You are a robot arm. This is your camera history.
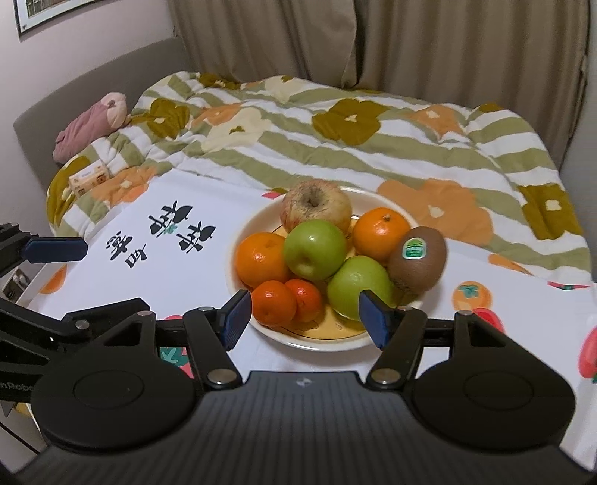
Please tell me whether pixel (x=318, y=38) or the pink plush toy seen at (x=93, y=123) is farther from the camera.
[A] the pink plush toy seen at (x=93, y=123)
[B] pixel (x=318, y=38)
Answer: [B]
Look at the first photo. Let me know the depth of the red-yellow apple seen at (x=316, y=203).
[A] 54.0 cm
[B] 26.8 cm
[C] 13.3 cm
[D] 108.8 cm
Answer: [B]
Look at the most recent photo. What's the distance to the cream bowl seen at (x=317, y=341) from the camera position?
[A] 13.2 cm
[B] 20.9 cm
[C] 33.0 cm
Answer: [B]
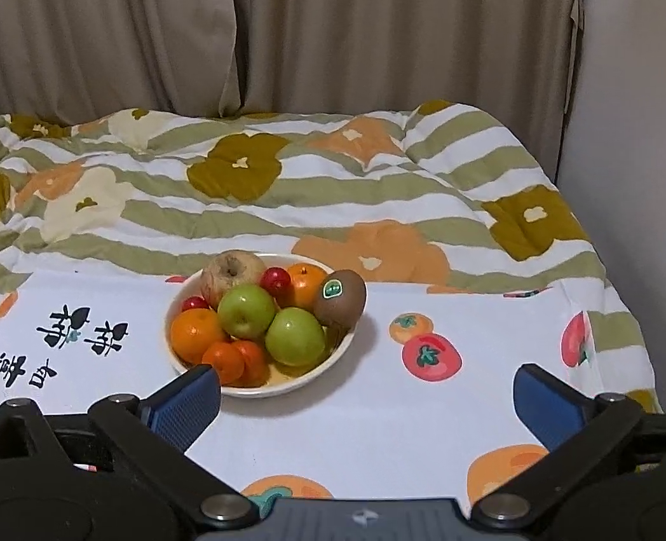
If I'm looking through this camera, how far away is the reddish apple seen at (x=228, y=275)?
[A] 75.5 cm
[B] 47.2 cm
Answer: [B]
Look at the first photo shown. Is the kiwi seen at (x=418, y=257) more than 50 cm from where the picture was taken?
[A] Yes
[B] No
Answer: [B]
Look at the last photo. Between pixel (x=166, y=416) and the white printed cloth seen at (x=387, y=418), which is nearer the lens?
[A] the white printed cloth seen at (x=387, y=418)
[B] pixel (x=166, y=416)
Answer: [B]
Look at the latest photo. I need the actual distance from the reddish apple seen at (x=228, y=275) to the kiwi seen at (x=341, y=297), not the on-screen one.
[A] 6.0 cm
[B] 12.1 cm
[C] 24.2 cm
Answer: [B]
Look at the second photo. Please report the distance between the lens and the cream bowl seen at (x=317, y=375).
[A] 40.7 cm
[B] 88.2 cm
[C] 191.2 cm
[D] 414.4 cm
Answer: [A]
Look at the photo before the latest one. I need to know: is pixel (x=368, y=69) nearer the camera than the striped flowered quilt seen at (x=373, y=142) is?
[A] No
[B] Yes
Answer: [A]
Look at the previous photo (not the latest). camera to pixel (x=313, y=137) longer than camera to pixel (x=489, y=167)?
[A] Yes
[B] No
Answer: [A]
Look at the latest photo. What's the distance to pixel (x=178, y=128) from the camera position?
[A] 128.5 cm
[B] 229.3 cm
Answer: [A]
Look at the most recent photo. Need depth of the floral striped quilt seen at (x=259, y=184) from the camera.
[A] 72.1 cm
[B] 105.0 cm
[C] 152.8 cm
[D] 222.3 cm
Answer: [B]
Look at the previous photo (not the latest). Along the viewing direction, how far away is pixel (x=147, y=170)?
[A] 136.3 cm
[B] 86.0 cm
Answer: [B]
